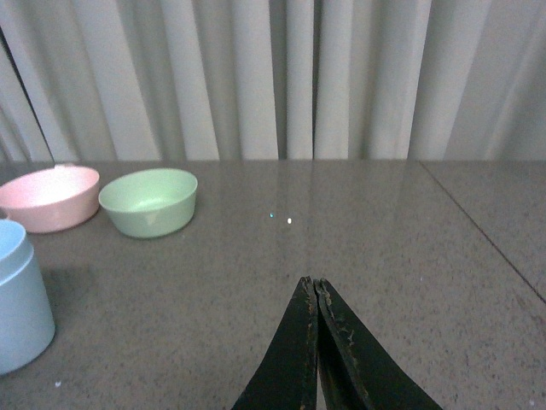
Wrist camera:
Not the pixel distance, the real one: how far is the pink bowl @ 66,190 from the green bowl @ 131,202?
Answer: 10.5cm
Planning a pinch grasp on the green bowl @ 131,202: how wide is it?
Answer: 10.1cm
